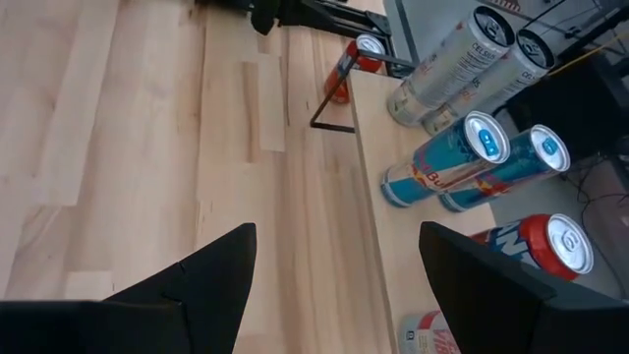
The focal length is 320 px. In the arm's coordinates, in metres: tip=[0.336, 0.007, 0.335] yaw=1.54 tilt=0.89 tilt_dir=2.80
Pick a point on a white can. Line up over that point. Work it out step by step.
White can: at (427, 338)
Going straight down, the gripper lands at: (220, 311)
Offset right in the picture ≈ 0.159 m
Offset up in the picture ≈ -0.031 m
Picture right, in the arm's axes = (cos(yaw), sin(yaw)) = (cos(1.54), sin(1.54)) = (0.031, 1.000)
Picture up, in the arm's axes = (-sin(yaw), cos(yaw)) = (-1.000, 0.031)
Move = offset right × picture right + offset up × picture up = 0.159 × (0.031, 1.000) + (-0.031) × (-1.000, 0.031) = (0.036, 0.158) m
Target = tip + move = (0.336, 0.007) + (0.036, 0.158) = (0.372, 0.165) m
Length of the move = √(0.036² + 0.158²) = 0.162 m
Lined up before the move (within 0.02 m)? 0.162 ≥ 0.02, so no
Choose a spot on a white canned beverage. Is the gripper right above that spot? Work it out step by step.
White canned beverage: at (482, 38)
Going straight down, the gripper lands at: (220, 311)
Offset right in the picture ≈ 0.188 m
Offset up in the picture ≈ 0.237 m
Picture right, in the arm's axes = (cos(yaw), sin(yaw)) = (cos(1.54), sin(1.54)) = (0.031, 1.000)
Picture up, in the arm's axes = (-sin(yaw), cos(yaw)) = (-1.000, 0.031)
Move = offset right × picture right + offset up × picture up = 0.188 × (0.031, 1.000) + 0.237 × (-1.000, 0.031) = (-0.231, 0.195) m
Target = tip + move = (0.336, 0.007) + (-0.231, 0.195) = (0.105, 0.202) m
Length of the move = √((-0.231)² + 0.195²) = 0.302 m
Lined up (within 0.02 m)? 0.302 ≥ 0.02, so no
